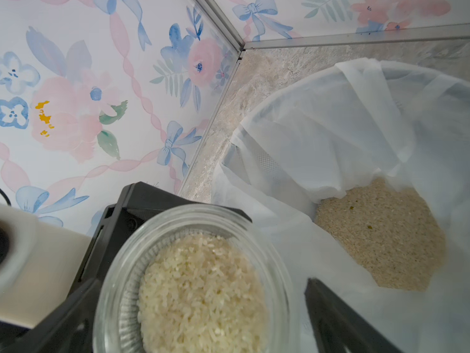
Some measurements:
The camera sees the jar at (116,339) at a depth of 81 millimeters.
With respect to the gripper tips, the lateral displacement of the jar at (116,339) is 35 millimeters to the left.
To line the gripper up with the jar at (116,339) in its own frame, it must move 3 millimeters down.
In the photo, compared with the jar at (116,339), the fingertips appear higher.
